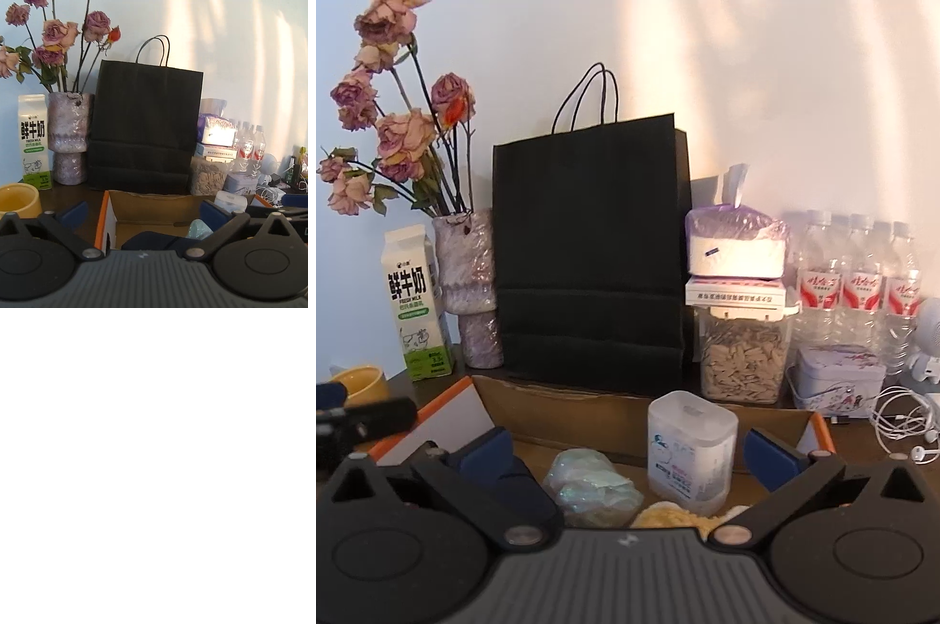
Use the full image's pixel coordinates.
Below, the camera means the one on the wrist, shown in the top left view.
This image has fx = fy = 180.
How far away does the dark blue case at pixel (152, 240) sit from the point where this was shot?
23.4 centimeters
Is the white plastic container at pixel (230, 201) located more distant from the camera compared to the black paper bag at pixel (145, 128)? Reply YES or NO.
NO
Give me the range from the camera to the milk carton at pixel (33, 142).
33.8 centimeters
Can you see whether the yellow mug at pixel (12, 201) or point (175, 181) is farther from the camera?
Point (175, 181)
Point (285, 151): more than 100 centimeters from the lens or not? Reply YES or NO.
NO
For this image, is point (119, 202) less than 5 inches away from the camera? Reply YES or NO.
NO
